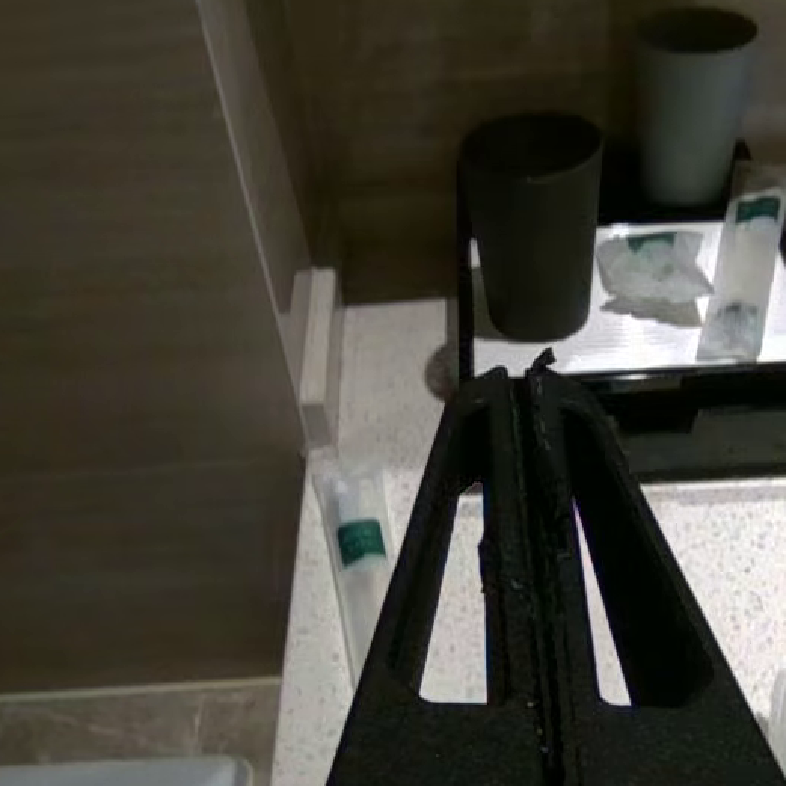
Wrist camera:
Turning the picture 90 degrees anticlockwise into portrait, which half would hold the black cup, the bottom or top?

Top.

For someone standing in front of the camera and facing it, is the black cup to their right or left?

Left.

